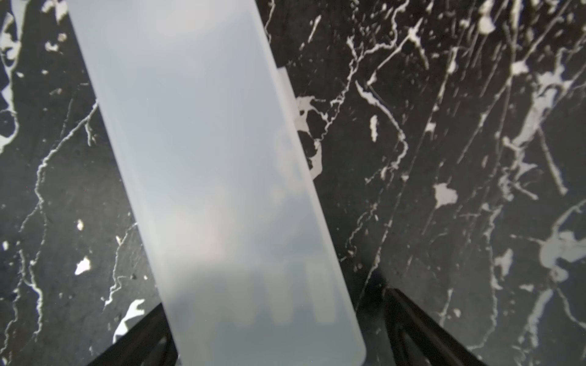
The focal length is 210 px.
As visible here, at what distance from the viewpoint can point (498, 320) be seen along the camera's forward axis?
99 mm

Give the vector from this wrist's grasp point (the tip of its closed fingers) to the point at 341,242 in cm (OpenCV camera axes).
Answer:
(2.7, -2.4, 0.6)

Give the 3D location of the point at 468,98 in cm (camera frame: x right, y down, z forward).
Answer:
(8.8, -3.9, 9.8)

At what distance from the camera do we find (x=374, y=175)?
10.1 centimetres

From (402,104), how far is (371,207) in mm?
49

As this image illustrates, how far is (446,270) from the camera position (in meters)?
0.100

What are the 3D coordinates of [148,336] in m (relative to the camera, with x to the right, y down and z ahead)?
(-0.047, 0.049, 0.071)

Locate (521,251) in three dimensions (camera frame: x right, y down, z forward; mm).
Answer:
(113, 29, 98)

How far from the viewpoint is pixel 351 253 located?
0.101 metres

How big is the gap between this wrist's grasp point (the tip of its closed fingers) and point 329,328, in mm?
27

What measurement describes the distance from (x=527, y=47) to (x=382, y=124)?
2.89 inches

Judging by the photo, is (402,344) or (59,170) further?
(59,170)

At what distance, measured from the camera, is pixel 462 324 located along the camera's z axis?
0.327ft

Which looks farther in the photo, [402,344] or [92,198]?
[92,198]

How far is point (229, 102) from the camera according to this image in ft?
0.336

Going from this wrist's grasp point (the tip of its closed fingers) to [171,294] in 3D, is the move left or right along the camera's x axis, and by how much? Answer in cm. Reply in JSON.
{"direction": "left", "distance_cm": 5.9}

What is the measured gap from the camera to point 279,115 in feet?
0.334

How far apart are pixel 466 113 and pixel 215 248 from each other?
0.137 m

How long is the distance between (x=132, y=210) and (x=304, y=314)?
0.100m

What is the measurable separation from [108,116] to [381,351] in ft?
0.582

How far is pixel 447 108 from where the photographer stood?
99mm

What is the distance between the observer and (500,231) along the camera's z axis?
9.8 centimetres

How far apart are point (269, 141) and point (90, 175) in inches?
3.84
